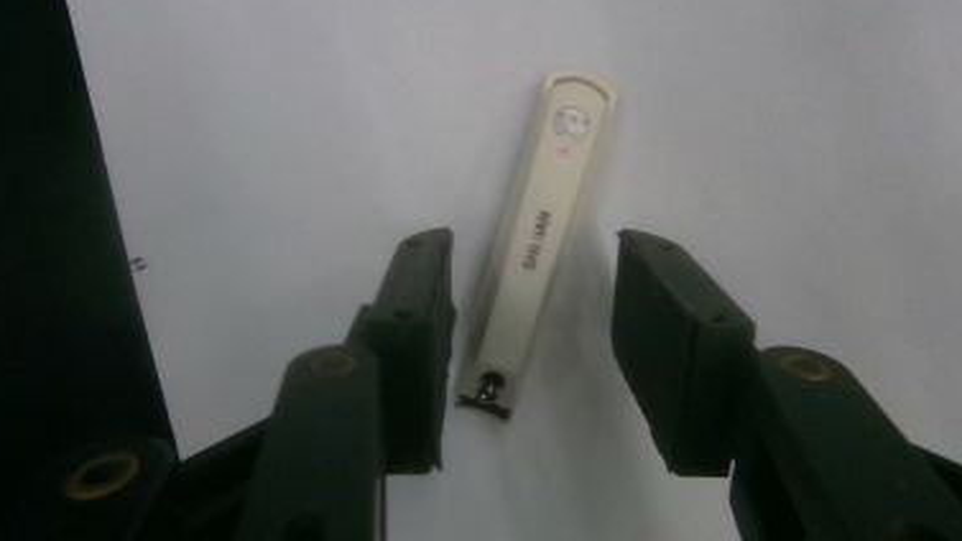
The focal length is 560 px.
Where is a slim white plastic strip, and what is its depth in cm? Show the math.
Location: (565, 139)
Edges: (477, 406), (587, 74)
Size in pixels = sqrt((587 - 477)^2 + (406 - 74)^2) = 350 px
Actual size ≈ 7.2 cm
Depth = focal length * actual size / size in pixels = 560 * 7.2 / 350 = 11.5 cm
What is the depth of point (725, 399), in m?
0.069
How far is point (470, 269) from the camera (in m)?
0.116
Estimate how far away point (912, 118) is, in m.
0.118
